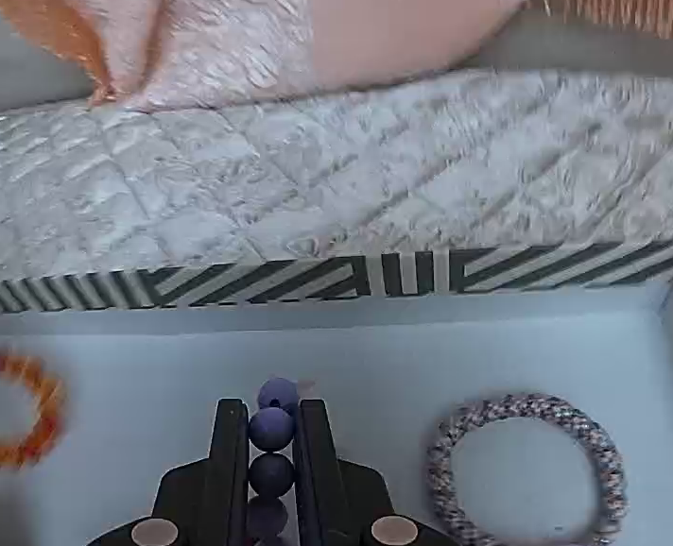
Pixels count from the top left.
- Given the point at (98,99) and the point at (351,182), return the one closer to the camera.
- The point at (351,182)
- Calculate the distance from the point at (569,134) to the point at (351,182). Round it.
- Approximately 10 cm
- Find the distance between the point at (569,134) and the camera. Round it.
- Approximately 25 cm
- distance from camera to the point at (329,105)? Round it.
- Approximately 29 cm
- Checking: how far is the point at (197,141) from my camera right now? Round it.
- Approximately 29 cm
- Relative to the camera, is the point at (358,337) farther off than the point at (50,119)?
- No
